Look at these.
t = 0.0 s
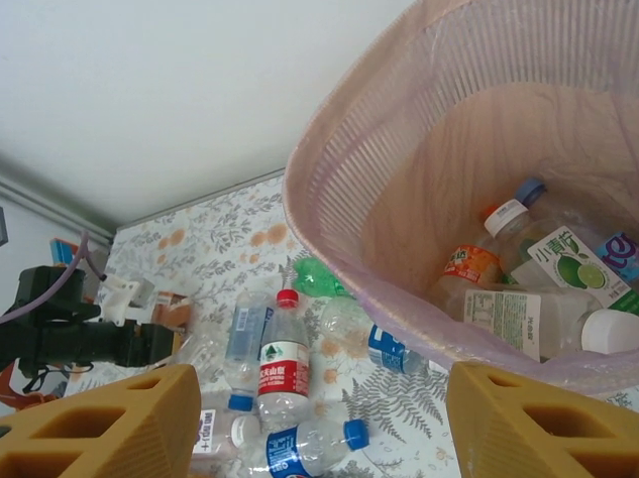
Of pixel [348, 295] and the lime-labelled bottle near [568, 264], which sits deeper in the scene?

pixel [348, 295]

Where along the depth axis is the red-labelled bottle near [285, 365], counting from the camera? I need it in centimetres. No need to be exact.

roughly 49 cm

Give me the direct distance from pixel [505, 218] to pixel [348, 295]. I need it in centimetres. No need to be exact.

roughly 23 cm

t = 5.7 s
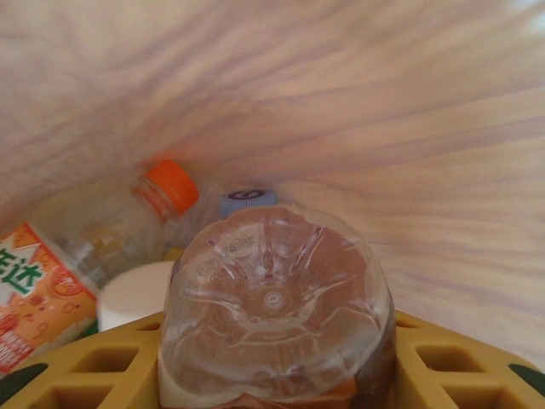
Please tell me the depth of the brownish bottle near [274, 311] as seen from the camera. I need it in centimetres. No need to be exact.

roughly 8 cm

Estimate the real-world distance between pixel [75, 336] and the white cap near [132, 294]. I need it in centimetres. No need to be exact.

roughly 5 cm

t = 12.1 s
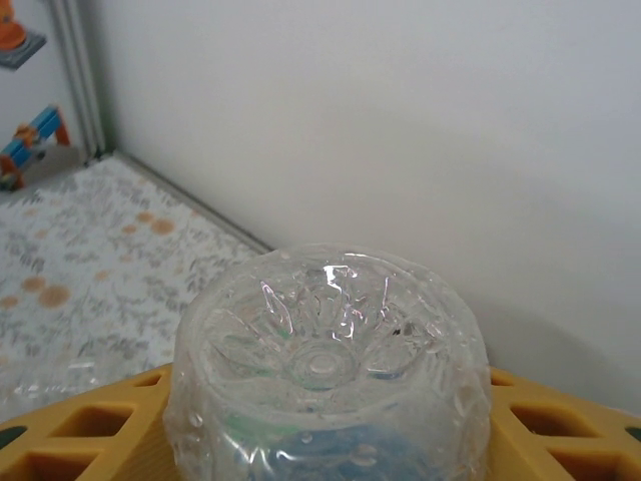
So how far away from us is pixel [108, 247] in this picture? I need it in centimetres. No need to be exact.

roughly 66 cm

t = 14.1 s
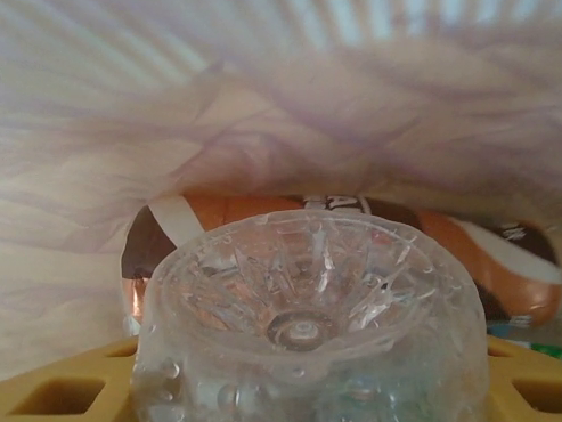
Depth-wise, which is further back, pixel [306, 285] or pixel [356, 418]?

pixel [306, 285]

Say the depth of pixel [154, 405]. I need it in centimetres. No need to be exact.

roughly 7 cm

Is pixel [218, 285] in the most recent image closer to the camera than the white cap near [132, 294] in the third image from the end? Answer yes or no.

yes

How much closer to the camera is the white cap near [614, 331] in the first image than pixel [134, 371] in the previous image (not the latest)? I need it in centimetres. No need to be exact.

28 cm

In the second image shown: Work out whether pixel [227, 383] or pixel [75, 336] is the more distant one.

pixel [75, 336]

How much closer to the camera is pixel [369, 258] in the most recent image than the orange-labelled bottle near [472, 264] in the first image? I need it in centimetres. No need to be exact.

33 cm

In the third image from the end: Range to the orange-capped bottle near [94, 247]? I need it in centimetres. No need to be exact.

roughly 15 cm

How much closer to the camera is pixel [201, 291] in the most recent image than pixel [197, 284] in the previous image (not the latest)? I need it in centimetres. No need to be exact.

55 cm

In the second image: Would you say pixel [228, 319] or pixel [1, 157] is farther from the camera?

pixel [1, 157]

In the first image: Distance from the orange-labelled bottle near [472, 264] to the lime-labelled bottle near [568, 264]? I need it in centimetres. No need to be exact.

roughly 9 cm

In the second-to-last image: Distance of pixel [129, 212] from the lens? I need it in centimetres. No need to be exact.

roughly 72 cm

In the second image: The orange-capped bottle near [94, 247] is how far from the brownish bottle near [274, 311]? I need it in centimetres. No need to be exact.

roughly 11 cm

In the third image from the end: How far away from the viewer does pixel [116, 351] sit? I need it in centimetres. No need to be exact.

roughly 7 cm

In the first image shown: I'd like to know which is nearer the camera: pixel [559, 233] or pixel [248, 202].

pixel [559, 233]

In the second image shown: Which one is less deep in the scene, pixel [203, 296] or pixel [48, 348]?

pixel [203, 296]

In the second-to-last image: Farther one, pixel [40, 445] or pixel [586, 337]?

pixel [586, 337]

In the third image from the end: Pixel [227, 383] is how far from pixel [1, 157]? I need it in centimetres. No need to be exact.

roughly 19 cm

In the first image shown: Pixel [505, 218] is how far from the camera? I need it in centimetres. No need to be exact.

roughly 38 cm

